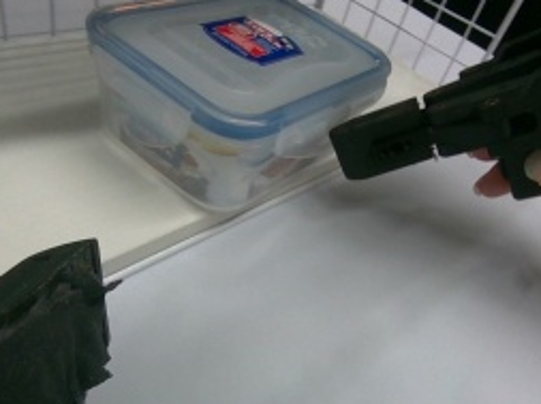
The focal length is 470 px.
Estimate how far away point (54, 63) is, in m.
0.241
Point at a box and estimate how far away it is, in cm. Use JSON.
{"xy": [234, 73], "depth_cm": 18.0}
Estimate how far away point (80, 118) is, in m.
0.217
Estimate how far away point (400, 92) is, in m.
0.335
